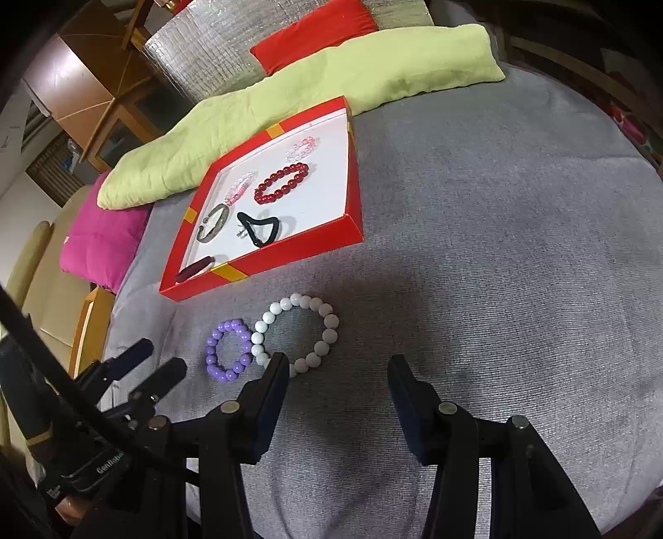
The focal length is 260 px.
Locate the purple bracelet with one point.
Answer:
(228, 350)

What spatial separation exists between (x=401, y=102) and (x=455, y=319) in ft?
1.077

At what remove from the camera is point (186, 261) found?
0.309 m

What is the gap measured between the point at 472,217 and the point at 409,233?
50 millimetres

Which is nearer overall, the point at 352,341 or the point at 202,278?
the point at 352,341

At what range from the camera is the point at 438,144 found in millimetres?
212

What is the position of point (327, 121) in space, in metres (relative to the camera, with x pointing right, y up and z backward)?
(-0.013, 0.248, -0.311)

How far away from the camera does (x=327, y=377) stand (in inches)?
6.01

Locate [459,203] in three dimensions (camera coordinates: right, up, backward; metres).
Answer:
(0.095, 0.068, -0.171)

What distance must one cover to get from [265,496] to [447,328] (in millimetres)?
170

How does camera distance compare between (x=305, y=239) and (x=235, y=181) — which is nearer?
(x=305, y=239)

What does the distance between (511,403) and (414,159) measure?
0.219 meters

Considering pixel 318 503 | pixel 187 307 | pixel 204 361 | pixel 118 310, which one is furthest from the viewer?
pixel 118 310

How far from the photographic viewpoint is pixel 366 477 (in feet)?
0.383

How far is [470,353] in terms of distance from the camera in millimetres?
124

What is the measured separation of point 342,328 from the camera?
0.538 feet

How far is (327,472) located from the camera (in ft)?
0.416

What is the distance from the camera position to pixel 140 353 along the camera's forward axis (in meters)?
0.182
